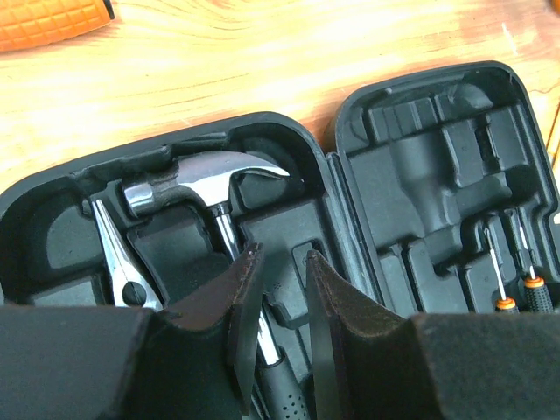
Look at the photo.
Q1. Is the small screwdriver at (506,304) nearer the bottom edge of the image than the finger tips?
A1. Yes.

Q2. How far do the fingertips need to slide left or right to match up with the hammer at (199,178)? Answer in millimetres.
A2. Roughly 39 mm left for the hammer at (199,178).

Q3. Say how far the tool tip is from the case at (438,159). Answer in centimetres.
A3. Something like 12.5 cm.

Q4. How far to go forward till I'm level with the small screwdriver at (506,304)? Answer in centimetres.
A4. I'd say 1.5 cm.

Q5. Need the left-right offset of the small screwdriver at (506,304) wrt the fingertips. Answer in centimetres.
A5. I'd say 14.1 cm right.

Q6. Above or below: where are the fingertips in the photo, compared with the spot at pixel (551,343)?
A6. The fingertips appear above the spot at pixel (551,343) in the photo.

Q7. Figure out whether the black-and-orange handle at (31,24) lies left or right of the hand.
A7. Left, judging by the image.

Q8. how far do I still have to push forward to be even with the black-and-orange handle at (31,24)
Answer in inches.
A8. 2.5 in.

